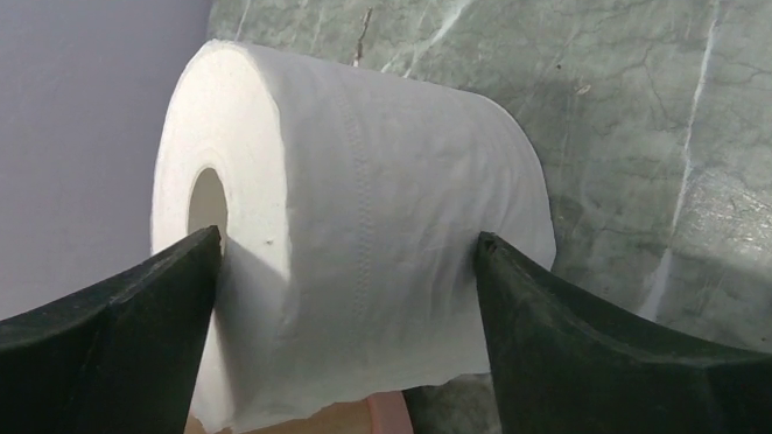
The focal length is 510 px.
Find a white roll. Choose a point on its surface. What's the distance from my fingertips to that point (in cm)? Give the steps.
Where the fingertips would meet: at (347, 239), depth ≈ 14.9 cm
White roll: at (352, 167), depth ≈ 12.4 cm
Ahead = object depth - fingertip depth = 12.4 - 14.9 = -2.5 cm
Right of the fingertips ≈ 0.2 cm
Down from the fingertips ≈ -2.1 cm
Total distance = √(ahead² + right² + down²) = √((-2.5)² + 0.2² + (-2.1)²) = 3.3 cm
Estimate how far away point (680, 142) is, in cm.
13.9
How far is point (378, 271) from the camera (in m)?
0.126
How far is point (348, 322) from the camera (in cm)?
12.5
